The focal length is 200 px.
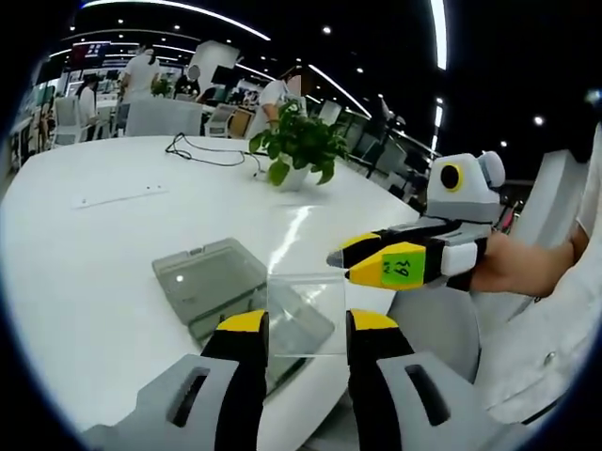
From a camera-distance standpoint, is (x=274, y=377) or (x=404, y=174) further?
(x=404, y=174)

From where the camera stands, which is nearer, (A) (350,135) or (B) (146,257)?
(B) (146,257)

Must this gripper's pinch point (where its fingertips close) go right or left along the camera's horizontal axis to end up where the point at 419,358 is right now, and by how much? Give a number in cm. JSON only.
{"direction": "right", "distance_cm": 3.8}

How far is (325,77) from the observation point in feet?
13.546

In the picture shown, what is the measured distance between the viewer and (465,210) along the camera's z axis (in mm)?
135

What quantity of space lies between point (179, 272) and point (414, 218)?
1410 millimetres

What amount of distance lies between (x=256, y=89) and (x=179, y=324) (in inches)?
229.45

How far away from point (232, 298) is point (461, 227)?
0.265 metres

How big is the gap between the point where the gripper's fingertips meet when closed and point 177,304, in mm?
186

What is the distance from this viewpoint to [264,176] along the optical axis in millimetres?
751

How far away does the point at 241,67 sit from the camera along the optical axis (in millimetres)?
3984

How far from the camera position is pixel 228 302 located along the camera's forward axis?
226mm

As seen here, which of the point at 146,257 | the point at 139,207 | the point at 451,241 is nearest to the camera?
the point at 451,241

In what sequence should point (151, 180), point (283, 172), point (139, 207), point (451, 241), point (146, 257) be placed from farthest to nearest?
point (283, 172) → point (151, 180) → point (139, 207) → point (146, 257) → point (451, 241)

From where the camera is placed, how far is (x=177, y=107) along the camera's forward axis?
797 mm

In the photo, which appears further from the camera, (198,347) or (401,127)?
(401,127)

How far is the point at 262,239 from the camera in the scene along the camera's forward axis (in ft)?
1.404

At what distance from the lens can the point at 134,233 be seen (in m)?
0.270

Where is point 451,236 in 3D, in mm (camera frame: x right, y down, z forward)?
(107, 8, 116)

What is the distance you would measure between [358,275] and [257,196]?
522 mm

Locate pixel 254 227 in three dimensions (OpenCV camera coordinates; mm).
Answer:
(-119, 7, 451)

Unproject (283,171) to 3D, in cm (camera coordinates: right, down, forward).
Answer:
(-7.2, -17.5, 63.2)

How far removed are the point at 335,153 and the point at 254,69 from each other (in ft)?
18.120

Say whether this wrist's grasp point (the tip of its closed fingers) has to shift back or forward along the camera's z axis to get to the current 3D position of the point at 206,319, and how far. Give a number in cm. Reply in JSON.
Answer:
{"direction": "forward", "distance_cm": 8.1}

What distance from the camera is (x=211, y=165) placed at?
647 millimetres

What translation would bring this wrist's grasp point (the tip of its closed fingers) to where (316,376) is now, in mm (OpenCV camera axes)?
(11, 150, 99)

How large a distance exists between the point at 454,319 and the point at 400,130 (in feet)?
18.078
